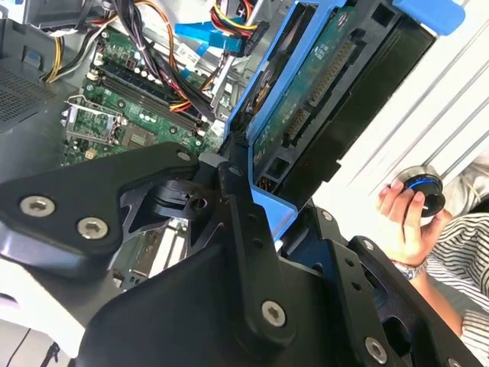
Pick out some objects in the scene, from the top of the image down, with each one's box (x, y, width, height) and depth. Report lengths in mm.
1. green motherboard: [254, 8, 101, 159], 113 mm
2. green motherboard: [63, 29, 159, 136], 408 mm
3. silver wristwatch: [393, 259, 34, 22], 497 mm

